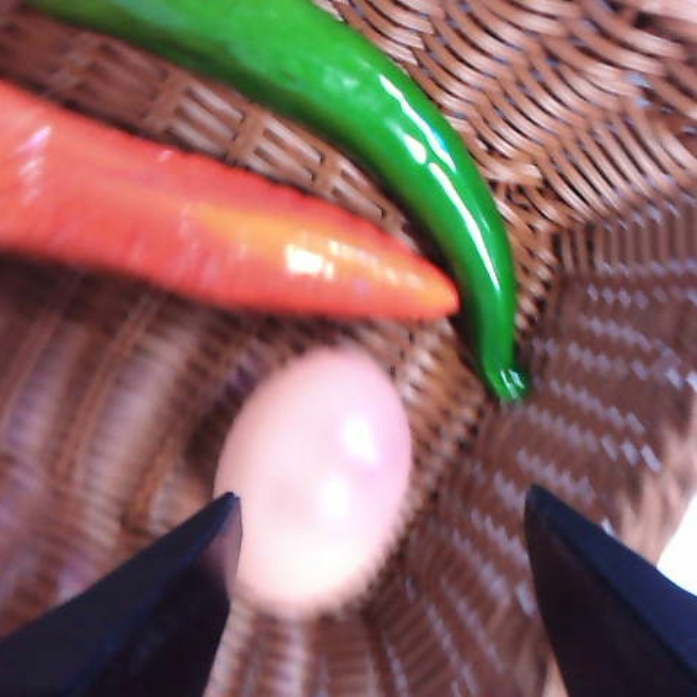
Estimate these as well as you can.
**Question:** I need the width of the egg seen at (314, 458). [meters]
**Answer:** 0.043 meters

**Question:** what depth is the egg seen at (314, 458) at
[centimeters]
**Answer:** Depth: 14.3 centimeters.

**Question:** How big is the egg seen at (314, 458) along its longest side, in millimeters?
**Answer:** Around 61 millimeters long.

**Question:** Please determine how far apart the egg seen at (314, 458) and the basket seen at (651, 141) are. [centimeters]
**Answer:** Approximately 10.6 centimeters.

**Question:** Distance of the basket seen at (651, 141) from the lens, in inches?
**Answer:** 6.1 inches.

